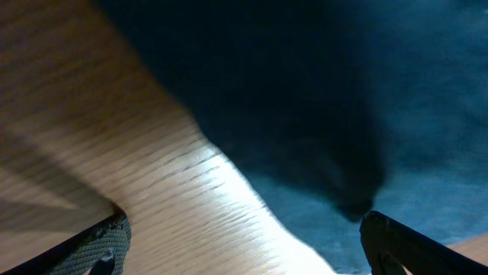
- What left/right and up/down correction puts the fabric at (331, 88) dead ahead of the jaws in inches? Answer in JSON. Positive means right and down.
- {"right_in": 1.2, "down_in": -2.0}
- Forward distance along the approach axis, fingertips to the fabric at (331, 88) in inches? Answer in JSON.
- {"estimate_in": 0.5}
